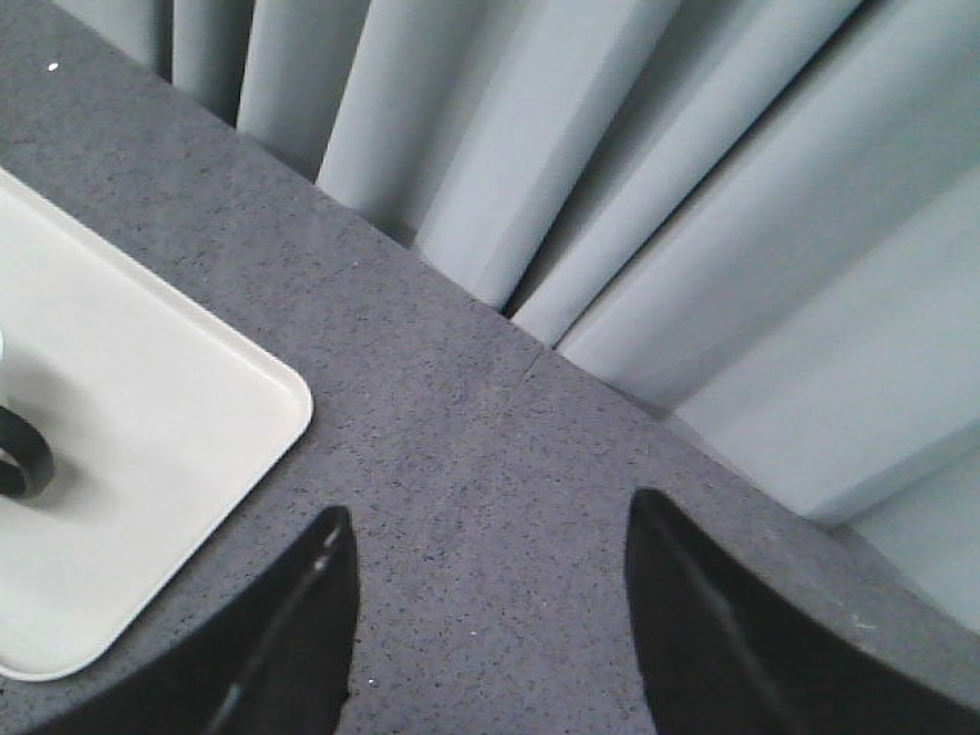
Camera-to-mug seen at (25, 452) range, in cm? Roughly 34.8 centimetres.
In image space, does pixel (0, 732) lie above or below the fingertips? In the image, pixel (0, 732) is below the fingertips.
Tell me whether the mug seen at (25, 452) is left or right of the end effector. Left for the mug seen at (25, 452).
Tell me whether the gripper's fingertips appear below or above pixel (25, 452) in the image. In the image, the gripper's fingertips are below pixel (25, 452).
